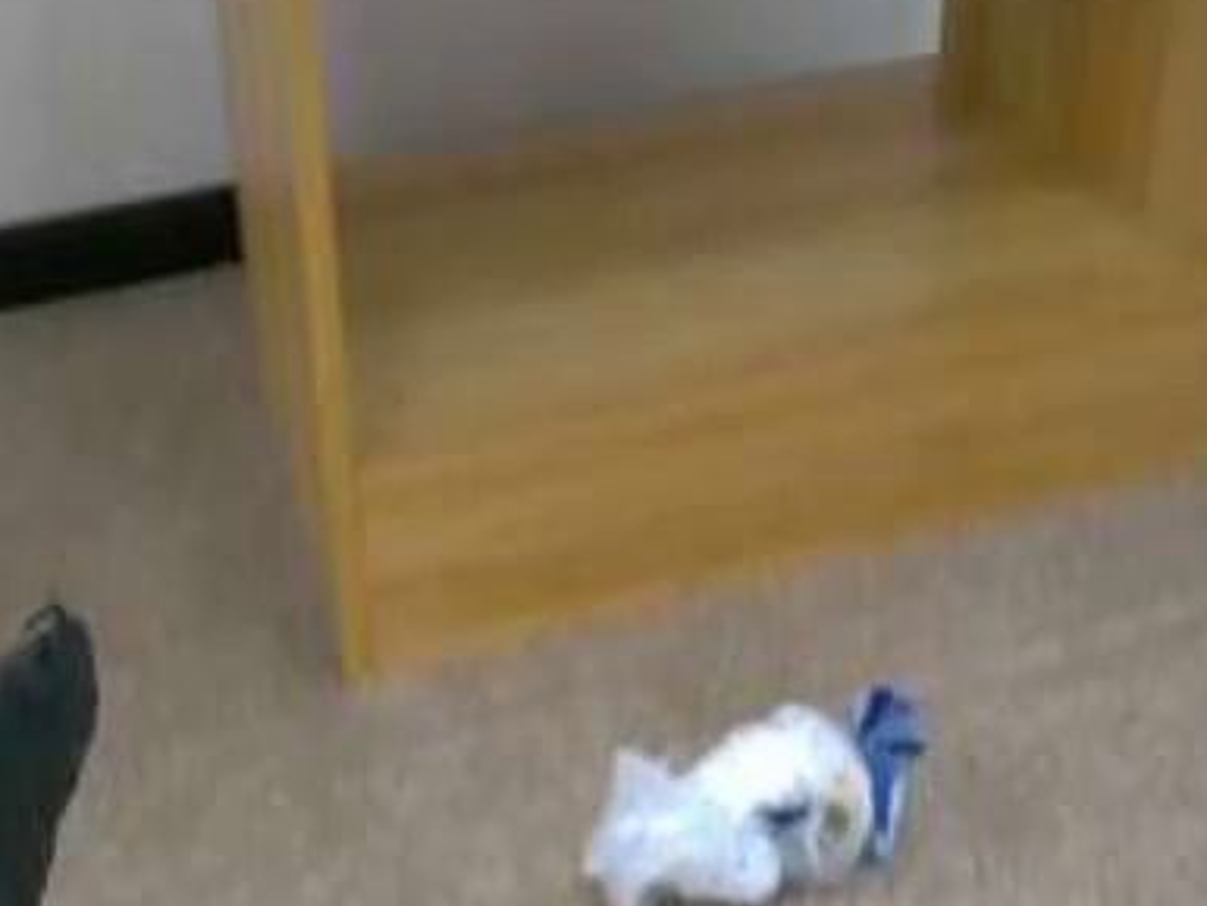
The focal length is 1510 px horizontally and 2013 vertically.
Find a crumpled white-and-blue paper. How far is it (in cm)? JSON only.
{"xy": [750, 800], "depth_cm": 66.9}
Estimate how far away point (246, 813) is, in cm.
74.6
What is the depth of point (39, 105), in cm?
111.6
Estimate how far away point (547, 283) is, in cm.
92.5
